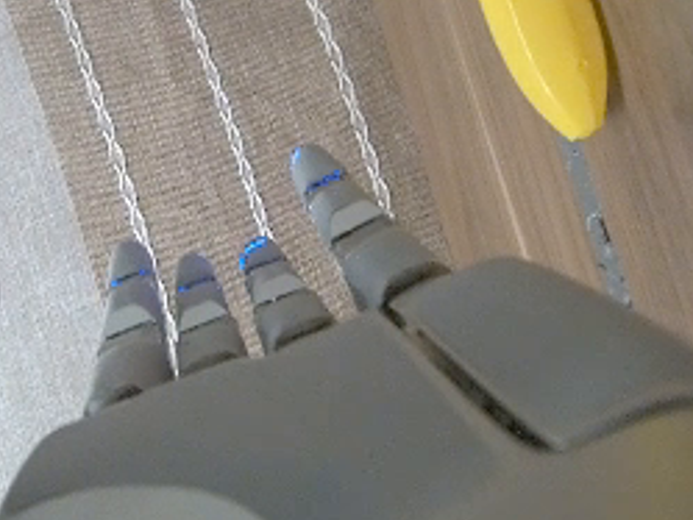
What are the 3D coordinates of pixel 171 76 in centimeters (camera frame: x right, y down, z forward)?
(-16.0, -15.4, 54.0)

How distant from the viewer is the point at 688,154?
247 mm

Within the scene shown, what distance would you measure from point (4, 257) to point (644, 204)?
48.9cm

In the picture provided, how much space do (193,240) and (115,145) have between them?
10.8 cm

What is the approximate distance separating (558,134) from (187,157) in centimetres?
32.0

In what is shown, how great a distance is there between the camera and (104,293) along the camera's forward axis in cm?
53.3

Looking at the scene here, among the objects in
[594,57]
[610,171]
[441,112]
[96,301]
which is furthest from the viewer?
[96,301]

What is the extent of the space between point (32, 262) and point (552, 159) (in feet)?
1.404

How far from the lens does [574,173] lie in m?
0.329

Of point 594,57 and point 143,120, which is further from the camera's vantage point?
point 143,120

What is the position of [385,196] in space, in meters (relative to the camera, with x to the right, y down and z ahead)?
(0.029, -0.053, 0.567)

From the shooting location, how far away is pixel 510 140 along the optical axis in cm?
38.7

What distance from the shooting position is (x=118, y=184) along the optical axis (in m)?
0.534

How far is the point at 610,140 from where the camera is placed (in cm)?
28.9

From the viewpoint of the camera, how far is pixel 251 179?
55.0 centimetres

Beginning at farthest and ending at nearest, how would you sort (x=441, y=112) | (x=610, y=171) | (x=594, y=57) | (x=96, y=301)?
(x=96, y=301), (x=441, y=112), (x=610, y=171), (x=594, y=57)

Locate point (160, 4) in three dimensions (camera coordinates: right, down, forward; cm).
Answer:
(-17.1, -21.8, 53.9)

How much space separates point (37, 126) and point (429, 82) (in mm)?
345

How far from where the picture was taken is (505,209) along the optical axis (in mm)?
433

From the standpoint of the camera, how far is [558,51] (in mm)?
261

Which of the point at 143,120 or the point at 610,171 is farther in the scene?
the point at 143,120

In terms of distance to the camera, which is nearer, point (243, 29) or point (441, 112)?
point (441, 112)

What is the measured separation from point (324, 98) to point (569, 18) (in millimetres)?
321
